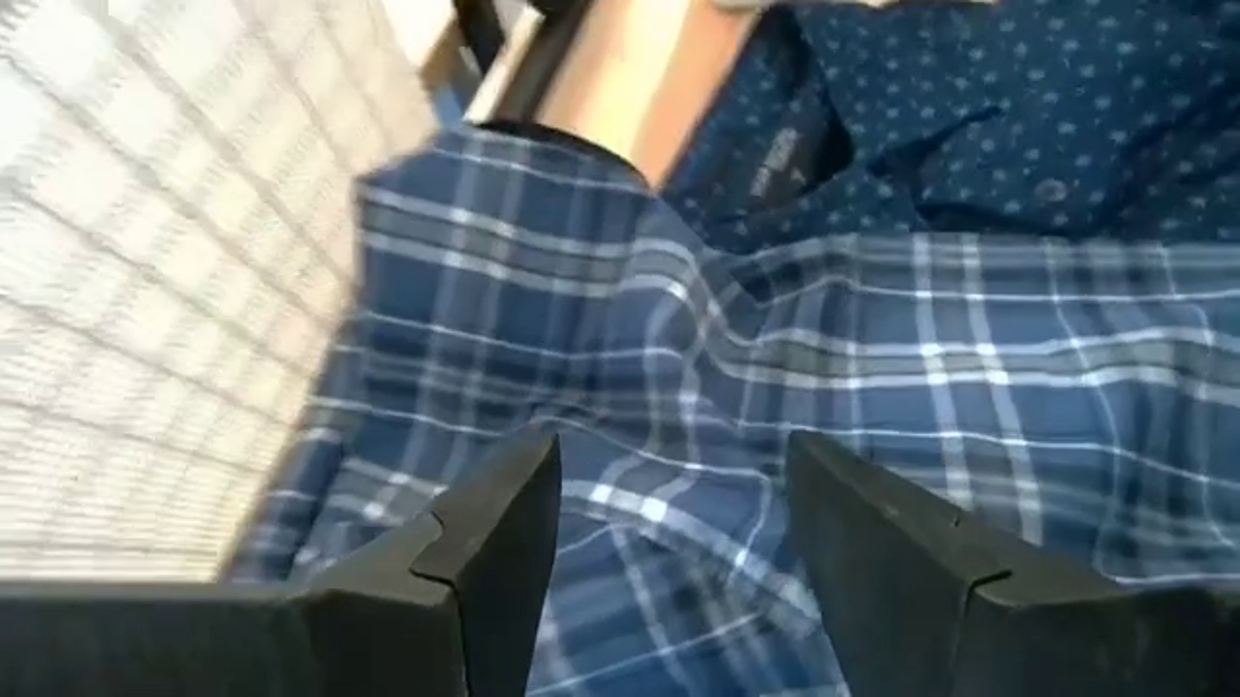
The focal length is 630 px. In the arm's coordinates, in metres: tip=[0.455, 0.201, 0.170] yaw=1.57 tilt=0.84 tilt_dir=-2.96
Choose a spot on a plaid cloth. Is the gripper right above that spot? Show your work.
Plaid cloth: at (1014, 364)
Spot straight below the gripper: (716, 546)
Error right in the image ≈ 0.108 m
Error up in the image ≈ 0.066 m
Image right, in the arm's axes = (cos(yaw), sin(yaw)) = (cos(1.57), sin(1.57)) = (0.001, 1.000)
Image up, in the arm's axes = (-sin(yaw), cos(yaw)) = (-1.000, 0.001)
Move = error right × image right + error up × image up = 0.108 × (0.001, 1.000) + 0.066 × (-1.000, 0.001) = (-0.066, 0.108) m
Target = tip + move = (0.455, 0.201) + (-0.066, 0.108) = (0.389, 0.309) m
Length of the move = √((-0.066)² + 0.108²) = 0.127 m
Lined up (within 0.02 m)? 0.127 ≥ 0.02, so no
